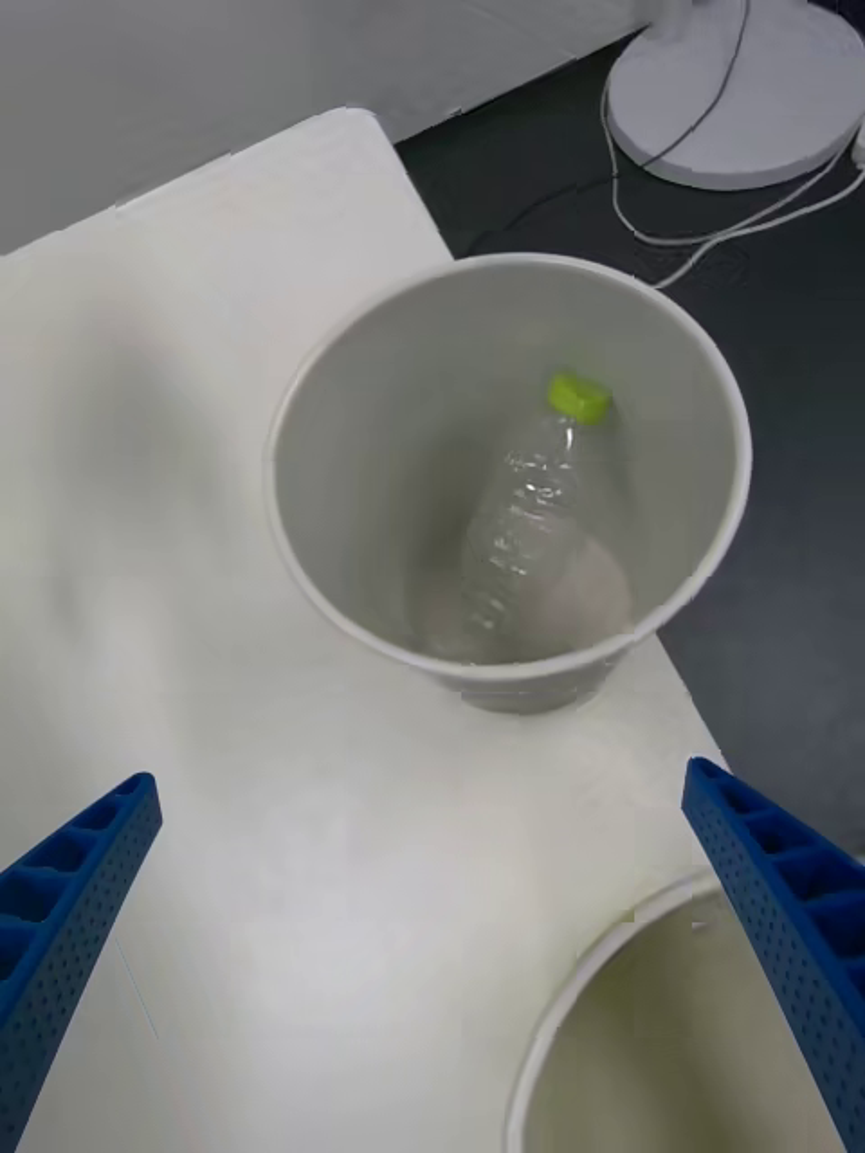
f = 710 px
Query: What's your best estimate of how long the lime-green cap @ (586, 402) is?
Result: 3.4 centimetres.
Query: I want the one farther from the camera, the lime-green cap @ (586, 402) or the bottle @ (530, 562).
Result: The bottle.
